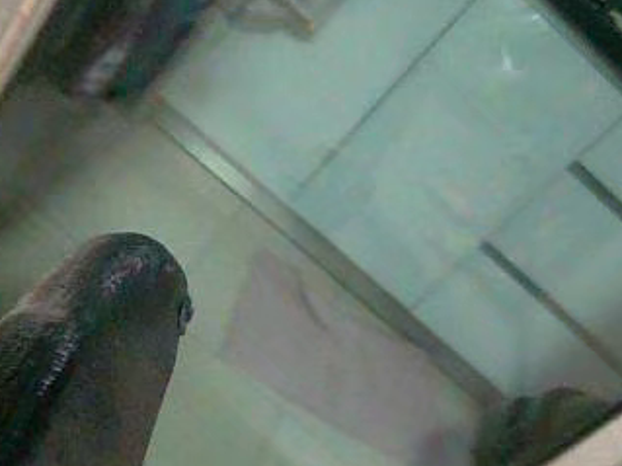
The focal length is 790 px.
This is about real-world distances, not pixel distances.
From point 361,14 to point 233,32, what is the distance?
0.136 metres

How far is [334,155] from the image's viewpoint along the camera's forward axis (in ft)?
2.751

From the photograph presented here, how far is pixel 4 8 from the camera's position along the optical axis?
0.760 meters

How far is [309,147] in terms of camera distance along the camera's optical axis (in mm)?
843

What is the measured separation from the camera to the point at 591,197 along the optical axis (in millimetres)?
768

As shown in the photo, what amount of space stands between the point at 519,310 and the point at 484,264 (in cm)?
6.2

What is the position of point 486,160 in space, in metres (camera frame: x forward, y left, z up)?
(0.793, -0.180, 0.074)

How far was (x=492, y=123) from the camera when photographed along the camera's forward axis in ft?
2.563

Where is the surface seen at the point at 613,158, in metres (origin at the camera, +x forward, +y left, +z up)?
(0.751, -0.296, 0.073)

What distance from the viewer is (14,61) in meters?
0.820

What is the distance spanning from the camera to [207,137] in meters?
0.862

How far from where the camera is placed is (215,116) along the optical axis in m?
0.854

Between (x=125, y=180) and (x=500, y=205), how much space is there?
0.405 meters

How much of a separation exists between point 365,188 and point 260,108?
140 millimetres

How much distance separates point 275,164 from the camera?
33.71 inches

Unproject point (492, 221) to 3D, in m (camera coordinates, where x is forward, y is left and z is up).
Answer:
(0.808, -0.189, 0.012)

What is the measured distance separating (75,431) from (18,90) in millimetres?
864

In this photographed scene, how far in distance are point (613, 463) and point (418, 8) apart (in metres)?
0.495
